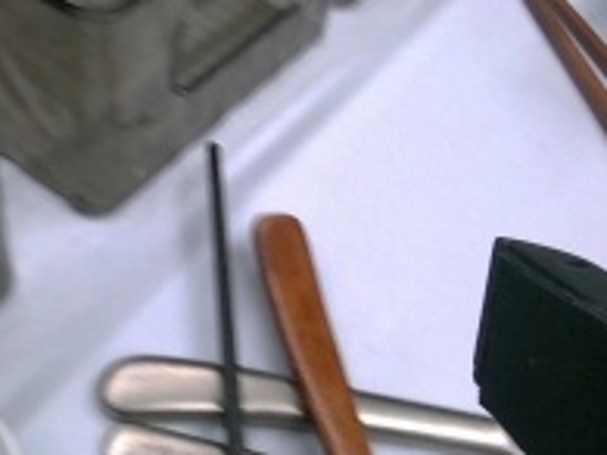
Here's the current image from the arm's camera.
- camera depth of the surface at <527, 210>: 26.0 cm
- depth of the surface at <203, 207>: 22.7 cm
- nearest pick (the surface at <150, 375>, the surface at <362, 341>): The surface at <150, 375>
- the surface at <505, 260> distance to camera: 9.5 cm
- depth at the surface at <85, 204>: 20.9 cm
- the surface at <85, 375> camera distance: 17.8 cm
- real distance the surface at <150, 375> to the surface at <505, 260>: 11.2 cm
